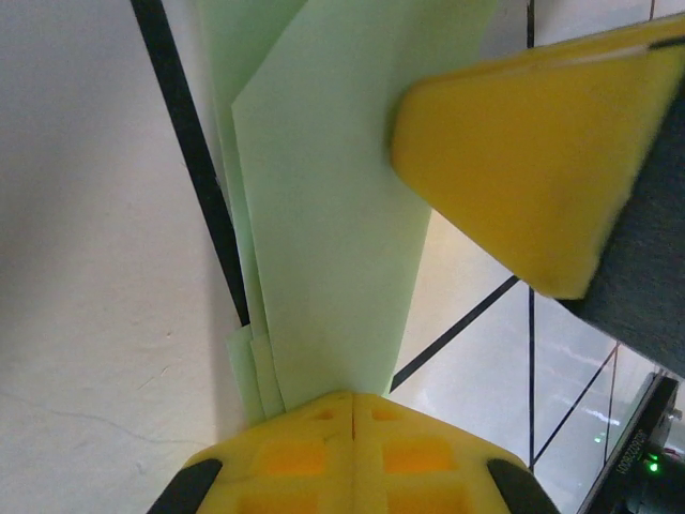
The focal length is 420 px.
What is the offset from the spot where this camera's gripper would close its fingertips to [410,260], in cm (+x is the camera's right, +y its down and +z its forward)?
(1.4, -3.4, 0.3)

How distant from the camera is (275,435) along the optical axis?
0.235 ft

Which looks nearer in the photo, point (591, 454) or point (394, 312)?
point (394, 312)

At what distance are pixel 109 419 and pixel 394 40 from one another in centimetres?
7.9

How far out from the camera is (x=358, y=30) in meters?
0.072

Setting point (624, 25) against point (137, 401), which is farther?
point (624, 25)

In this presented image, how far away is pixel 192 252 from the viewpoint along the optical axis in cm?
6.5

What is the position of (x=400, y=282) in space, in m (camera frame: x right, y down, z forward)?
(0.014, 0.005, 0.096)

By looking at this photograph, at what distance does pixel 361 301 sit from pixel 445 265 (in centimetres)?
3.2

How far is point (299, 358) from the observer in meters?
0.080

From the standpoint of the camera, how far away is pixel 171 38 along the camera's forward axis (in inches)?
2.21

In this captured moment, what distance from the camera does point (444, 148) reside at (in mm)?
67

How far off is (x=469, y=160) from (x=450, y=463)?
0.153 feet

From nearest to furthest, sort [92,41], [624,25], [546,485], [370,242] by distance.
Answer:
[92,41] < [370,242] < [624,25] < [546,485]

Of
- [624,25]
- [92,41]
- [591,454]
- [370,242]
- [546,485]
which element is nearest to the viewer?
[92,41]

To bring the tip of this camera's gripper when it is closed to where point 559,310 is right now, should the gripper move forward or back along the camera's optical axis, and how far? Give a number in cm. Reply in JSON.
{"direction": "forward", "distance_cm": 7.5}

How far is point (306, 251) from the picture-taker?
76 mm

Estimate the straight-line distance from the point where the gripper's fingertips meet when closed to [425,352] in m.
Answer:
0.029

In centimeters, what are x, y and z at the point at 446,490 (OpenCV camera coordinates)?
(1.5, 3.2, 5.9)

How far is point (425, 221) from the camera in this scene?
0.316 ft

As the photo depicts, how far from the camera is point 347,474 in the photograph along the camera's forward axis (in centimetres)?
6.0

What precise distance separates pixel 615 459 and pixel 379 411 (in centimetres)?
31.4

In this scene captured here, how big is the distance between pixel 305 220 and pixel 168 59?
0.032m

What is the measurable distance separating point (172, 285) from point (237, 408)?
0.027 meters

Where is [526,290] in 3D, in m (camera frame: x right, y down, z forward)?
(0.063, 0.011, 0.144)

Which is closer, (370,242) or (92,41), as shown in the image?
(92,41)

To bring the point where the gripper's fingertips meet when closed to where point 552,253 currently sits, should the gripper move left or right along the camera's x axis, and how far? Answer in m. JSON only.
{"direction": "right", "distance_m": 0.028}
